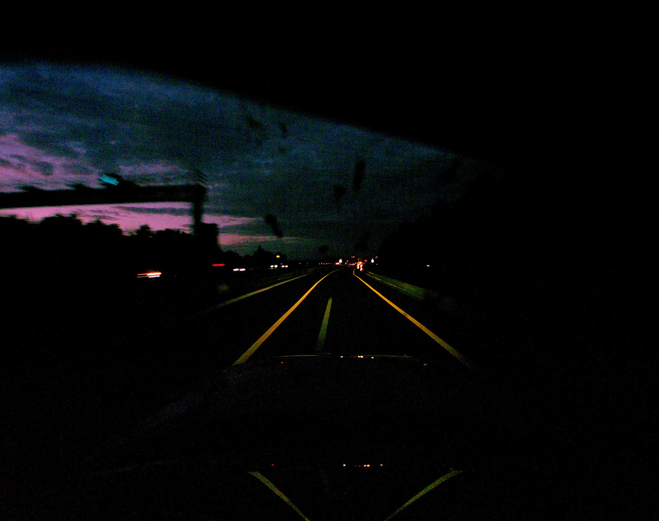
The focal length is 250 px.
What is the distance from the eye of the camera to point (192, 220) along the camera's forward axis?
55.0 ft

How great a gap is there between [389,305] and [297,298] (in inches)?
158

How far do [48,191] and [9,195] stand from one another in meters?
2.02

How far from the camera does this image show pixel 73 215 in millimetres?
48256

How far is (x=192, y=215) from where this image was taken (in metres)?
16.8

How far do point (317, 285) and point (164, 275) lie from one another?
87.1 ft

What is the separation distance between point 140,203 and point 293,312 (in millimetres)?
17169

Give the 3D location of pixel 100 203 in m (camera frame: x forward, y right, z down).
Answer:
(17.27, -16.36, -3.81)

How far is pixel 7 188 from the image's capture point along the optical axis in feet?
59.5

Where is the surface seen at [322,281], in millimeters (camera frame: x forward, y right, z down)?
(19832, -965, 1770)

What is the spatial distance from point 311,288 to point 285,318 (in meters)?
7.82

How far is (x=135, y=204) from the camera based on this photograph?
17672mm

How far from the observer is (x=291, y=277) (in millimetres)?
24717

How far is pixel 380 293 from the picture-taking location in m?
11.6

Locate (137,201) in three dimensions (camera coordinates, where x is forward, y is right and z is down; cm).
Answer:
(1704, -1361, -395)

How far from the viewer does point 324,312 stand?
7607 mm

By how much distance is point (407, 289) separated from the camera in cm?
1110
